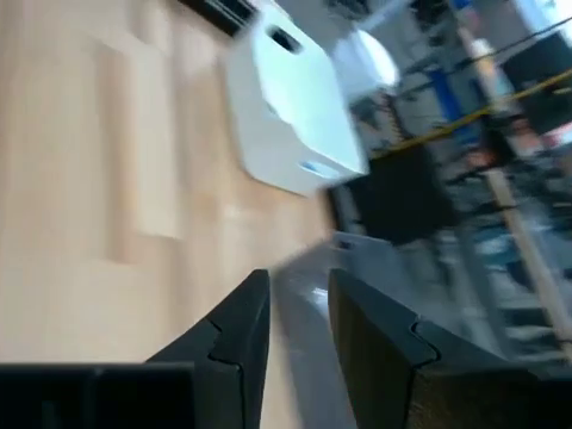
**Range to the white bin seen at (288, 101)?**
54.4 centimetres

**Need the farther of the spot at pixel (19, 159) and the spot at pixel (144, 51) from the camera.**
The spot at pixel (144, 51)

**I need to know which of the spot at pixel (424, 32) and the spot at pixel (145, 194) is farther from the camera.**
The spot at pixel (424, 32)

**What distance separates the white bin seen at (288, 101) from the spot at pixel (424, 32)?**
464.6 centimetres

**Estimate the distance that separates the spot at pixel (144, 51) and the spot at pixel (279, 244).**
23.6 centimetres

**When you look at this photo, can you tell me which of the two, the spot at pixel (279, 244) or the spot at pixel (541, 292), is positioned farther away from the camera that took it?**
The spot at pixel (541, 292)

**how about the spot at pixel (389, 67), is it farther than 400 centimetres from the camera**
Nope

